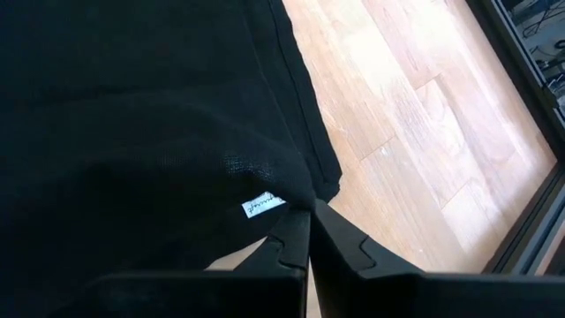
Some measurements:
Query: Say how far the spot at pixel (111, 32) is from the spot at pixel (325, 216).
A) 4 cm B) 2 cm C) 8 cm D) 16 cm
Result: D)
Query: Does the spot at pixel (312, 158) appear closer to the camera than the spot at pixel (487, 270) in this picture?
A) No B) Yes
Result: B)
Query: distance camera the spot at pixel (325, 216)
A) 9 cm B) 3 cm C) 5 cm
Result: A)
